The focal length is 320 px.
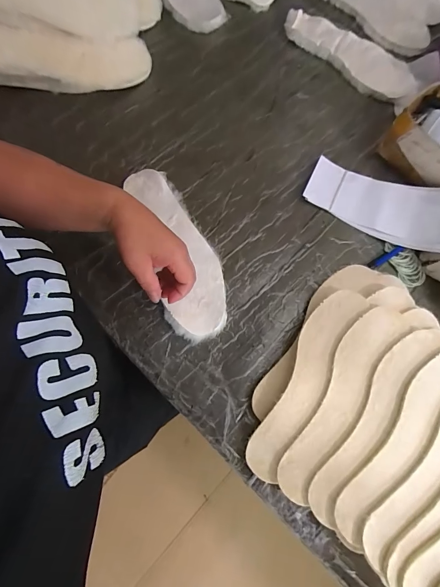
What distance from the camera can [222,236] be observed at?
507 millimetres

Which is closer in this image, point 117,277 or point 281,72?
point 117,277

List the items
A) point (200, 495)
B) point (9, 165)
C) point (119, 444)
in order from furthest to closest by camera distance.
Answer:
point (200, 495) → point (119, 444) → point (9, 165)

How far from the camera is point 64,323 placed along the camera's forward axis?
0.31m

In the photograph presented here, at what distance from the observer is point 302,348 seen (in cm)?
43.7

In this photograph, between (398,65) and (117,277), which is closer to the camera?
(117,277)

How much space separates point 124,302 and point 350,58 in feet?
2.04

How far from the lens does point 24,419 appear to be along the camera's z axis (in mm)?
240

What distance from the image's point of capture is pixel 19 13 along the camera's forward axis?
47.0cm

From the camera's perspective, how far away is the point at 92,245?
0.48 m

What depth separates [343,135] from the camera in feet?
1.89

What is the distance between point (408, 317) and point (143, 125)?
0.52 m

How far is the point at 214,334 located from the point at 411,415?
0.26 meters

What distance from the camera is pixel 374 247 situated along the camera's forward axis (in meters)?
0.52

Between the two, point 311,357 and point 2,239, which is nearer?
point 2,239

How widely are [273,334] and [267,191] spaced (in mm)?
239

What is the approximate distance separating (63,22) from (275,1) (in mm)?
410

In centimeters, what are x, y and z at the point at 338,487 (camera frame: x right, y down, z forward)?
(13.7, 22.4, 37.2)

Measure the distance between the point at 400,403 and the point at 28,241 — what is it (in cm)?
45.7

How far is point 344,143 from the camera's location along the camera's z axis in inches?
22.53

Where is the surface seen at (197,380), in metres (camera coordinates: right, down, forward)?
(-0.030, 0.119, 0.441)

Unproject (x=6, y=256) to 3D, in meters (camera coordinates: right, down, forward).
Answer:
(-0.187, -0.033, 0.283)

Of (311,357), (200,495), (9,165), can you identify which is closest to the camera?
(9,165)
